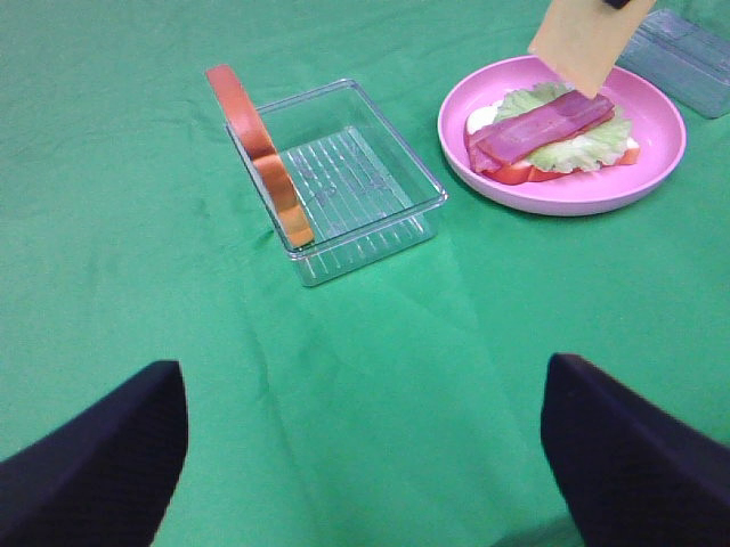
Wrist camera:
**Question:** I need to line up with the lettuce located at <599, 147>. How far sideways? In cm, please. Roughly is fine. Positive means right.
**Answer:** +21

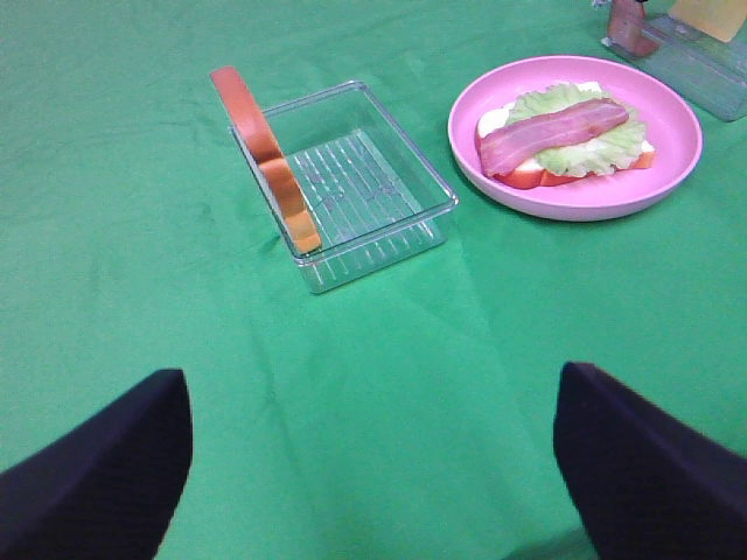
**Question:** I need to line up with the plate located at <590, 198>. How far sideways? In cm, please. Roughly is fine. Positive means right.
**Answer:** +19

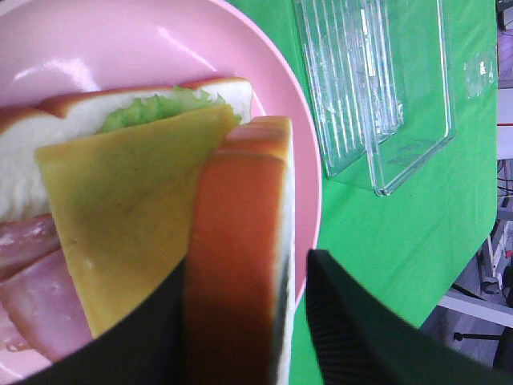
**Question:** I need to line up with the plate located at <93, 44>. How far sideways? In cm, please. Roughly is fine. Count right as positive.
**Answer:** -7

